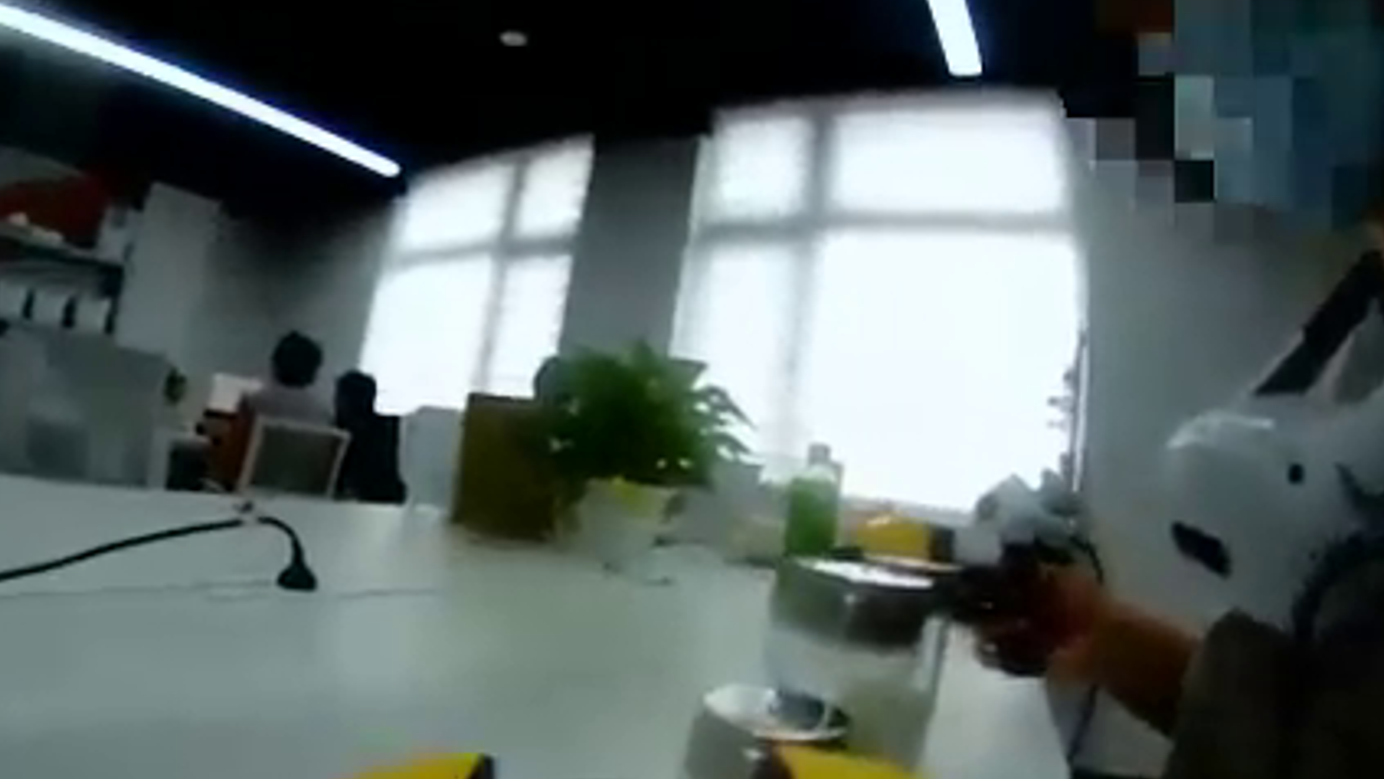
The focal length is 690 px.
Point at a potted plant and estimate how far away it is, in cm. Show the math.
Position in the image: (633, 417)
Edges: (560, 492), (692, 364)
Apparent size = sqrt((692 - 560)**2 + (492 - 364)**2) = 184 px
Physical size ~ 31.3 cm
Depth = focal length * physical size / apparent size = 690 * 31.3 / 184 = 117.4 cm
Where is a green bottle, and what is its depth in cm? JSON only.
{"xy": [816, 495], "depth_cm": 80.1}
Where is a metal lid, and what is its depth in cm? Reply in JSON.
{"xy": [865, 603], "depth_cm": 23.5}
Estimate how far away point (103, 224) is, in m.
3.51
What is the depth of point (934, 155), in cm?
249.9
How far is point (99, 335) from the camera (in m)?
3.59
